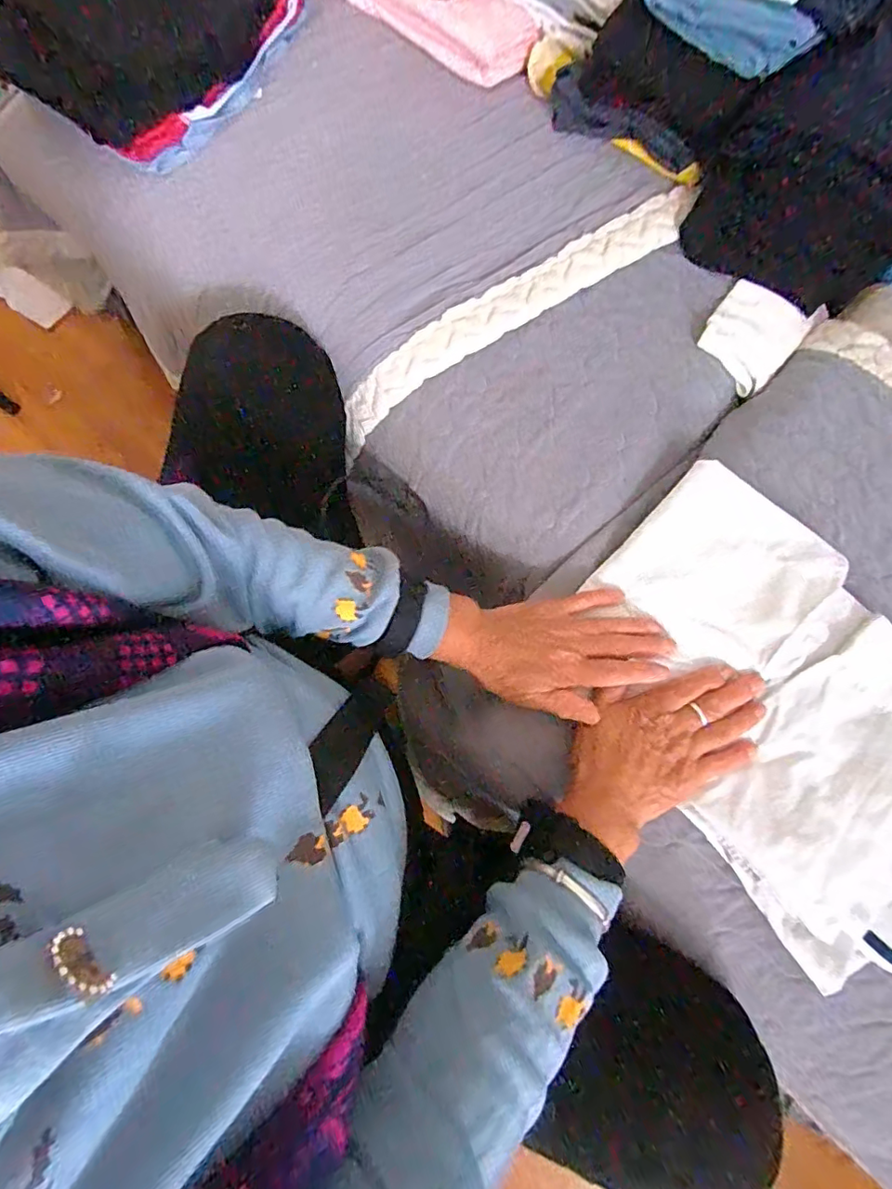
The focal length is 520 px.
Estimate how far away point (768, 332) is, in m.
0.503
